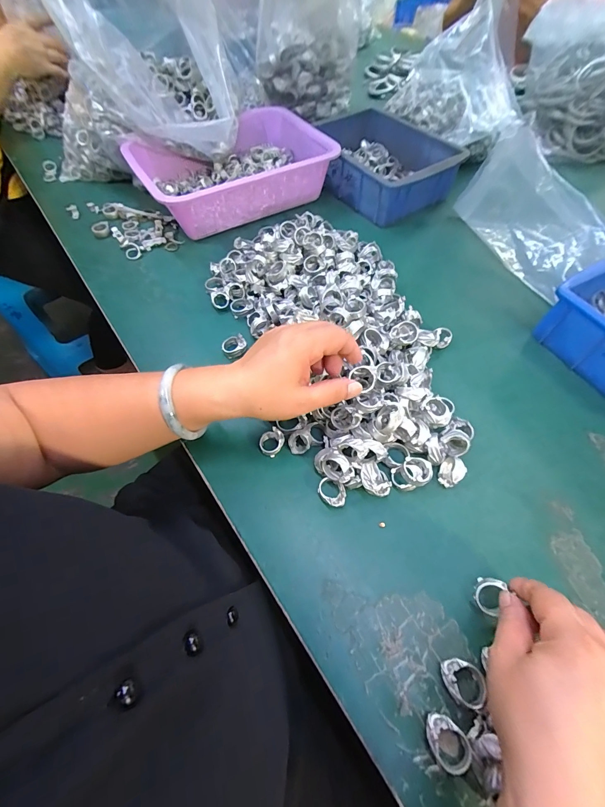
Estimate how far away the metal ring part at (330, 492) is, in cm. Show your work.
Edges: (331, 479), (331, 507)
Physical size ≈ 2.6 cm
Apparent size = 507 - 479 = 28 px
Focal length ≈ 330 px
Distance = focal length · physical size / apparent size = 330 · 2.6 / 28 = 30.6 cm
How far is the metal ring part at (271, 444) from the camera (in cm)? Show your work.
Edges: (282, 431), (261, 452)
Physical size ≈ 3.0 cm
Apparent size = √((282 - 261)² + (452 - 431)²) = 30 px
Distance = focal length · physical size / apparent size = 330 · 3.0 / 30 = 33.0 cm
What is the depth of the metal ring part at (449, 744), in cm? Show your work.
Edges: (432, 713), (463, 775)
Physical size ≈ 4.7 cm
Apparent size = √((463 - 432)² + (775 - 713)²) = 69 px
Distance = focal length · physical size / apparent size = 330 · 4.7 / 69 = 22.5 cm
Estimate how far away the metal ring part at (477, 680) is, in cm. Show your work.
Edges: (450, 658), (479, 711)
Physical size ≈ 4.4 cm
Apparent size = √((479 - 450)² + (711 - 658)²) = 60 px
Distance = focal length · physical size / apparent size = 330 · 4.4 / 60 = 24.2 cm
